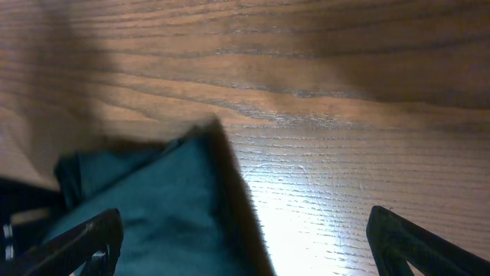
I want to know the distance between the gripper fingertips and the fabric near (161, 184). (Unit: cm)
12.7
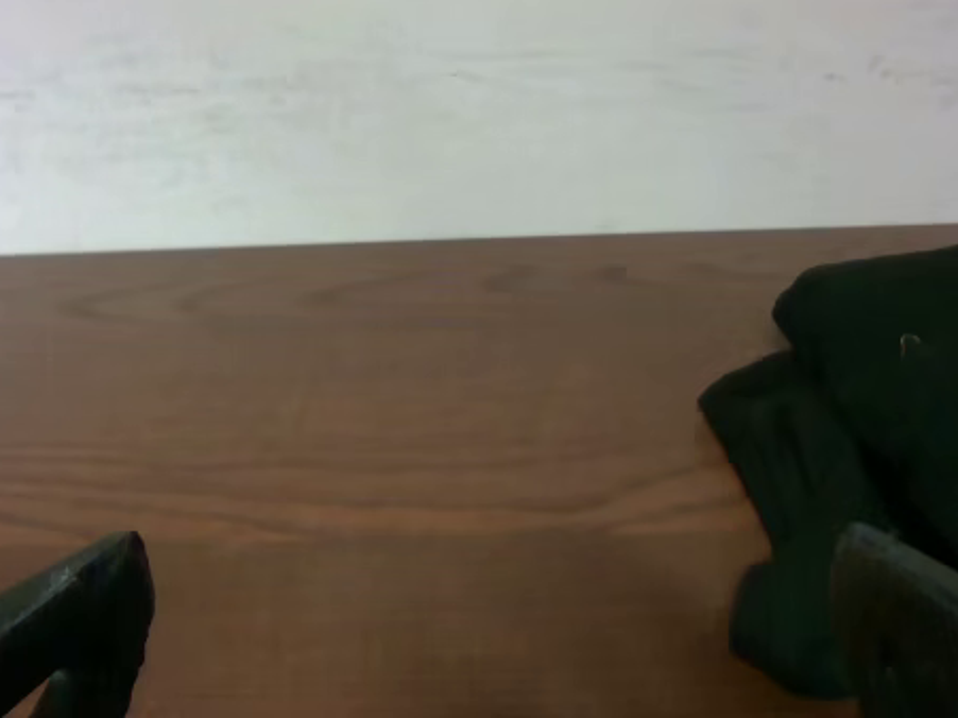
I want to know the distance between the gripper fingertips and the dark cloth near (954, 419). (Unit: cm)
27.4
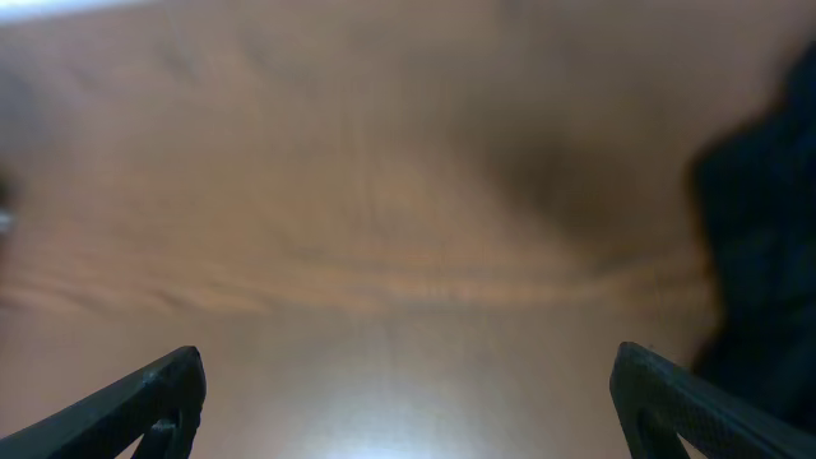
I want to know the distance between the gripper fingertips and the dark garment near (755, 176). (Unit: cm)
29.9
